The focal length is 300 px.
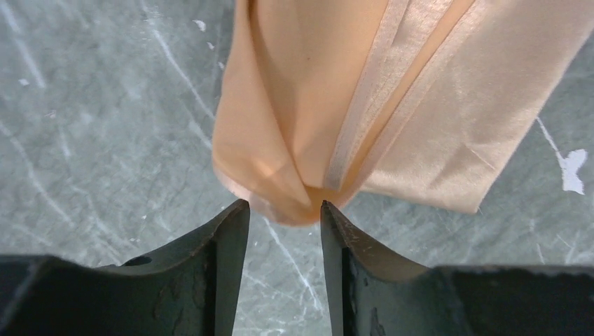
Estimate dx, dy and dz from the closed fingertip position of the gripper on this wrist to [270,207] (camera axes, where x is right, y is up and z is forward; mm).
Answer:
(-8, -3, 14)

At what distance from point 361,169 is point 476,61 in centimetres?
7.6

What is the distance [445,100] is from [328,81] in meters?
0.06

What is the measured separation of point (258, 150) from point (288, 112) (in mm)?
24

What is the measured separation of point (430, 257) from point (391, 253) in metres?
0.16

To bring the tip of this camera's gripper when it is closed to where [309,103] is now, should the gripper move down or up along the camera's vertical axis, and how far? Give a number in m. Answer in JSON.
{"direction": "up", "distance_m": 0.051}

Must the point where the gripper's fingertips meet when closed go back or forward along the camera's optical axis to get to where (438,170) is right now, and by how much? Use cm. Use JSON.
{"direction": "forward", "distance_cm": 2.0}

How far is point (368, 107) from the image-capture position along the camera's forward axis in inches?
6.06

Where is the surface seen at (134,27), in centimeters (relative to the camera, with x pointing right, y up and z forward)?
(-8.3, 7.3, 15.3)

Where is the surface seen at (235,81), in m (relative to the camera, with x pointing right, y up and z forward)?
(-0.030, 0.044, 0.149)

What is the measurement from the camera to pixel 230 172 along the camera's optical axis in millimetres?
162

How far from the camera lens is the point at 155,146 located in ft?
0.61

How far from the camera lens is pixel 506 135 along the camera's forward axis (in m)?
0.15

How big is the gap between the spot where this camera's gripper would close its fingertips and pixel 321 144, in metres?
0.04

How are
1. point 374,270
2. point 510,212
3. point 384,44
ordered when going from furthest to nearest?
point 510,212 > point 384,44 > point 374,270

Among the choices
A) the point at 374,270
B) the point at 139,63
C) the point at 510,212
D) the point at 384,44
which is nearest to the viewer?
the point at 374,270

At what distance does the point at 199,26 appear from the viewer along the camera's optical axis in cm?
15.1

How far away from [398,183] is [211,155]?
11.4 centimetres

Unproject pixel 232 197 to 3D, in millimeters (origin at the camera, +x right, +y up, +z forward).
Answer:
(-43, -18, 201)

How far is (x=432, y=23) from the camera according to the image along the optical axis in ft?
0.45

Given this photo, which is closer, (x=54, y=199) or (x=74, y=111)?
(x=74, y=111)

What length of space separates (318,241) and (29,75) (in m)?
0.20

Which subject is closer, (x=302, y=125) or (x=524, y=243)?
(x=302, y=125)

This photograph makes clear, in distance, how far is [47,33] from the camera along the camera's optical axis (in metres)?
0.16

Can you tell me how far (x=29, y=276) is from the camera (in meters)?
0.03

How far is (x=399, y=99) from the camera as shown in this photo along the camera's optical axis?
153 mm
